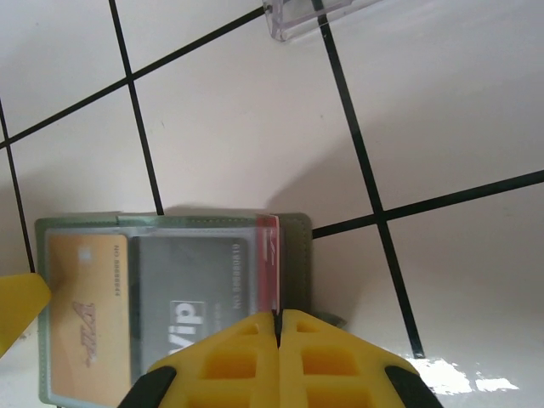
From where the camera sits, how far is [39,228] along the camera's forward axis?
188 millimetres

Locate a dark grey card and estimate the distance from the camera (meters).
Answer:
(192, 289), 0.147 meters

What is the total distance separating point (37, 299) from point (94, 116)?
97mm

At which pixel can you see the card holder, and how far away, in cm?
(296, 255), 14.0 cm

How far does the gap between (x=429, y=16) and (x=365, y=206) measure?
0.074 m

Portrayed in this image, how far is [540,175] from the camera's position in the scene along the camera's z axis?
0.112 meters

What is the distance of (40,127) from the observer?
195 millimetres

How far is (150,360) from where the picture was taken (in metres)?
0.156

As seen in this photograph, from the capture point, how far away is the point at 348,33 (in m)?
0.133

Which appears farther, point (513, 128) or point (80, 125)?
point (80, 125)

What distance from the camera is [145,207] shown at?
6.64 inches

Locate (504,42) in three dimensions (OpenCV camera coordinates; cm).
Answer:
(8.0, -5.7, 11.5)

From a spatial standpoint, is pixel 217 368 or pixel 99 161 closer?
pixel 217 368

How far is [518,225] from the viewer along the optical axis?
0.374 feet

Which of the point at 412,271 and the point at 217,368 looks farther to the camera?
the point at 412,271

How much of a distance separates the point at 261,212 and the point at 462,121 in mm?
85

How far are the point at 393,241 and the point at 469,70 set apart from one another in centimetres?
6.7

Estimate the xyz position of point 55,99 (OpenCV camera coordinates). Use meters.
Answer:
(-0.124, -0.062, 0.191)

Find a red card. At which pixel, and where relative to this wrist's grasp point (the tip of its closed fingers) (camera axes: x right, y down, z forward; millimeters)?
(269, 259), offset (-3, -13, 43)

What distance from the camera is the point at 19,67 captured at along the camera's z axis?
201 mm
